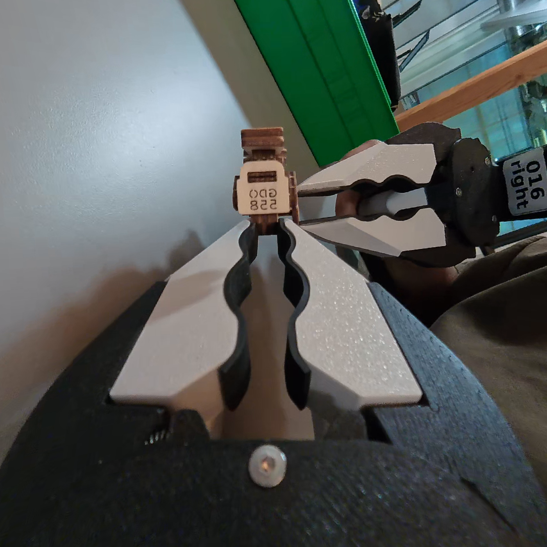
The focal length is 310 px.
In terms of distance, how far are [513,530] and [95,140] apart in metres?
0.165

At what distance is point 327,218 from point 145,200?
90 millimetres

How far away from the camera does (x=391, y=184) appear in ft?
0.626

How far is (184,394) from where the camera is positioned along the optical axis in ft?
0.218

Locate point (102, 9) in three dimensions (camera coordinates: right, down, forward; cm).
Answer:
(-8.8, -13.7, 15.1)

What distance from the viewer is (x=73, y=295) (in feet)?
0.350

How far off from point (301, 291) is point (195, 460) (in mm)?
56

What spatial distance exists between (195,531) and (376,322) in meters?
0.057

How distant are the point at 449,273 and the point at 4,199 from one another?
40.8cm

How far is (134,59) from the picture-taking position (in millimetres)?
162

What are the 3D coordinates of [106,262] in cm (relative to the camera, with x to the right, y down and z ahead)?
(-6.4, -0.5, 12.0)

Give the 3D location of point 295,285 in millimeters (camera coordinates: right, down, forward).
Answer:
(7, 3, 104)

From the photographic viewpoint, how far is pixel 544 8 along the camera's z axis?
10.258 ft

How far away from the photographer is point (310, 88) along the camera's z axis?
34.6cm

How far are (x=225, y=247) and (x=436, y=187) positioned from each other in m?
0.166

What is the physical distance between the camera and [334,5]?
0.290m

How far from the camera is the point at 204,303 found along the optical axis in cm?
8.8

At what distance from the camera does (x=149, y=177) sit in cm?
15.0
